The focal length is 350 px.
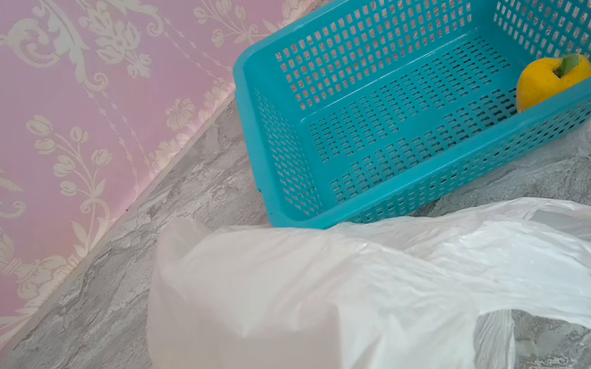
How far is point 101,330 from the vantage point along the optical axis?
44.1cm

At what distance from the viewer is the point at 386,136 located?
416mm

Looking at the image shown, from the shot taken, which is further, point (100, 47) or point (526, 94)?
point (100, 47)

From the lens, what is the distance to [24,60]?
1.408 feet

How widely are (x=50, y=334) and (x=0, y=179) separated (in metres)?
0.184

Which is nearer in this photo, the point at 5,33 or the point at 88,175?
the point at 5,33

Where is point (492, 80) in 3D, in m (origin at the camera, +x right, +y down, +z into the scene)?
(0.236, -0.116, 0.392)

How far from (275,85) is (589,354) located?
406 mm

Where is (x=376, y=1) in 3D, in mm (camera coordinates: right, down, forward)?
(99, -203, 414)

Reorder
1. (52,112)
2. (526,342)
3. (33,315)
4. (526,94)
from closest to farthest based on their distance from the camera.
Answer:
(526,342)
(526,94)
(52,112)
(33,315)

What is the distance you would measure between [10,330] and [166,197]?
10.26 inches

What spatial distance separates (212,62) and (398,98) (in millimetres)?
302

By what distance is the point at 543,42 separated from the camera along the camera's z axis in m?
0.357

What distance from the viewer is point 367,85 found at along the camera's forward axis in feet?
1.546

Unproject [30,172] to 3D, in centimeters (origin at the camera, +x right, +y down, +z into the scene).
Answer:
(-31.4, -1.2, 46.7)

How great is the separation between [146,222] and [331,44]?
0.333 metres

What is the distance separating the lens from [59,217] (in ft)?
1.662

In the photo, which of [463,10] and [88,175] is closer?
[463,10]

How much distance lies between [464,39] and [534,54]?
0.321ft

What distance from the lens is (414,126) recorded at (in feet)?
1.329

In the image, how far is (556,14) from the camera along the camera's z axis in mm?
332

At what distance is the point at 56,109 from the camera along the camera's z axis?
0.463 metres

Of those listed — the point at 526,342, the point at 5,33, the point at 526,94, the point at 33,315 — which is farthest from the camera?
the point at 33,315
